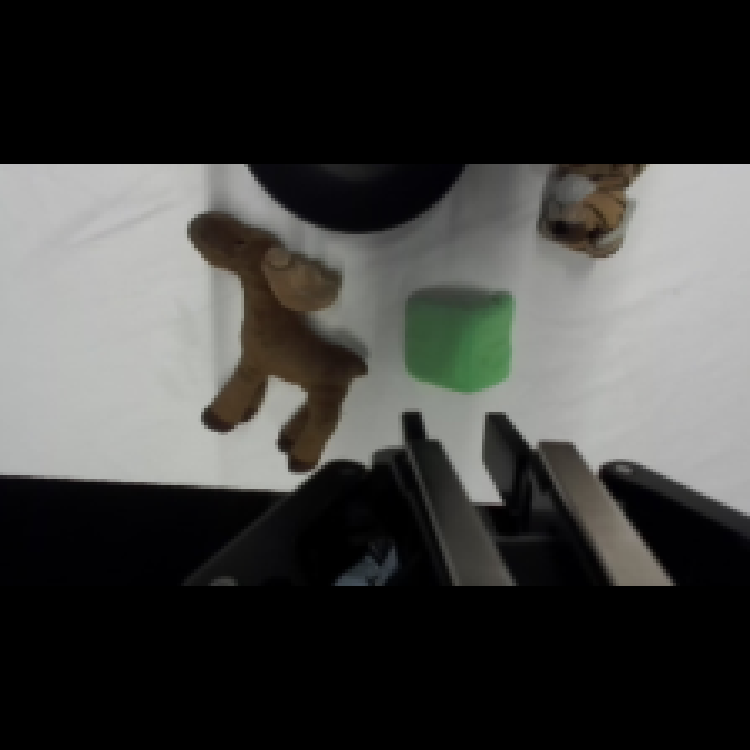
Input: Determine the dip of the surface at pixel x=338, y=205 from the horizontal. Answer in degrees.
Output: Approx. 60 degrees
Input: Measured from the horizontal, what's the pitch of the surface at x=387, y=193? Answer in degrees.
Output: Approx. 57 degrees
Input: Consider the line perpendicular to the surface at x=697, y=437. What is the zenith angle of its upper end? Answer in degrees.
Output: Approx. 0 degrees
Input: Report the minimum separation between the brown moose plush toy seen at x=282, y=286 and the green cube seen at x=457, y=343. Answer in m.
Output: Approx. 0.038 m
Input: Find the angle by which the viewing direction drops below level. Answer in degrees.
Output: Approx. 70 degrees
